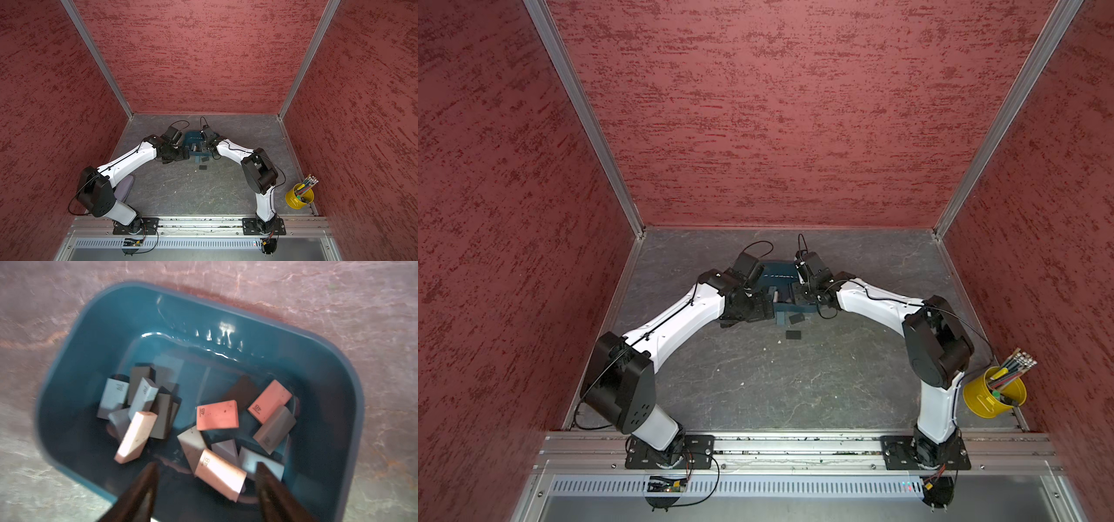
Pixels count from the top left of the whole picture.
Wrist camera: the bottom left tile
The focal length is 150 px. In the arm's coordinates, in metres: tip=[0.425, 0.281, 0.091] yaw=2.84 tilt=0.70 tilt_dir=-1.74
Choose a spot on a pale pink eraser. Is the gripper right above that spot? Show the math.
Pale pink eraser: pixel (220, 474)
Where the gripper would land: (212, 456)
Gap right in the image ≈ 0.008 m
Gap up in the image ≈ -0.014 m
Image right, in the arm's axes = (cos(yaw), sin(yaw)) = (cos(2.84), sin(2.84)) = (-0.955, 0.297)
Image up, in the arm's axes = (-sin(yaw), cos(yaw)) = (-0.297, -0.955)
Move = gap right × image right + gap up × image up = 0.008 × (-0.955, 0.297) + (-0.014) × (-0.297, -0.955) = (-0.003, 0.016) m
New position = tip + move = (0.425, 0.281) + (-0.003, 0.016) = (0.422, 0.297) m
Distance to move = √((-0.003)² + 0.016²) = 0.016 m
Lined up (within 0.02 m)? 0.016 < 0.02, so yes
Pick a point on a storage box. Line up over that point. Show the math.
Storage box: pixel (90, 336)
Where the gripper would land: (212, 456)
Gap right in the image ≈ -0.120 m
Gap up in the image ≈ 0.108 m
Image right, in the arm's axes = (cos(yaw), sin(yaw)) = (cos(2.84), sin(2.84)) = (-0.955, 0.297)
Image up, in the arm's axes = (-sin(yaw), cos(yaw)) = (-0.297, -0.955)
Move = gap right × image right + gap up × image up = -0.120 × (-0.955, 0.297) + 0.108 × (-0.297, -0.955) = (0.083, -0.139) m
New position = tip + move = (0.425, 0.281) + (0.083, -0.139) = (0.508, 0.142) m
Distance to move = √(0.083² + (-0.139)²) = 0.162 m
Lined up before the move (within 0.02 m)? 0.162 ≥ 0.02, so no
